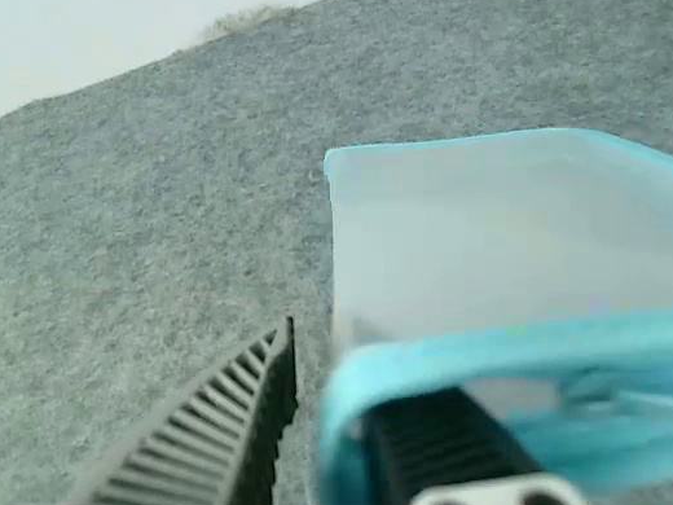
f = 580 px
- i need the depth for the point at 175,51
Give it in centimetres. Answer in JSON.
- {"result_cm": 43.2}
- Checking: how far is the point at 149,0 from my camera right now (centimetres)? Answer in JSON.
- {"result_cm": 40.5}
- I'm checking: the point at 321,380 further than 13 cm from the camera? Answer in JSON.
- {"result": true}
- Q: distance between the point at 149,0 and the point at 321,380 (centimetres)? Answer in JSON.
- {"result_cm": 30.8}
